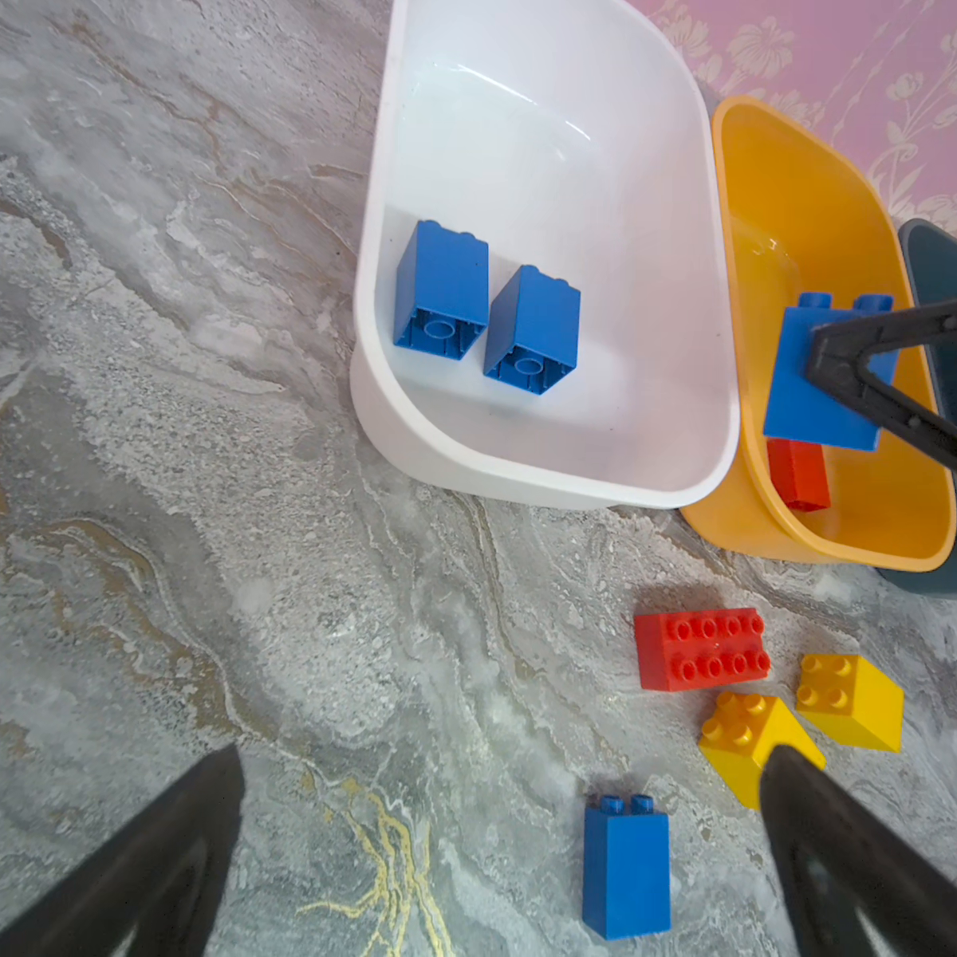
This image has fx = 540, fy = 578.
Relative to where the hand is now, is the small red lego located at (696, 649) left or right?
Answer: right
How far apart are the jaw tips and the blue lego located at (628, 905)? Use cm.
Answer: 16.2 cm
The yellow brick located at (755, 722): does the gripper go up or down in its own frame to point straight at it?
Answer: down
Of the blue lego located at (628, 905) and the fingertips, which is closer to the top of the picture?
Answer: the fingertips
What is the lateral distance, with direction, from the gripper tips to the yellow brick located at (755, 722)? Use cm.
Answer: 11.7 cm right
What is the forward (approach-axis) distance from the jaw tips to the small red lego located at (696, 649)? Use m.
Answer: 0.125 m
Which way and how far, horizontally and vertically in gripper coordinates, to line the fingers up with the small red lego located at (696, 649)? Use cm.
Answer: 9.2 cm right, 9.3 cm down
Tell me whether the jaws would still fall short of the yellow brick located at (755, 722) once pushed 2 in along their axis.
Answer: yes
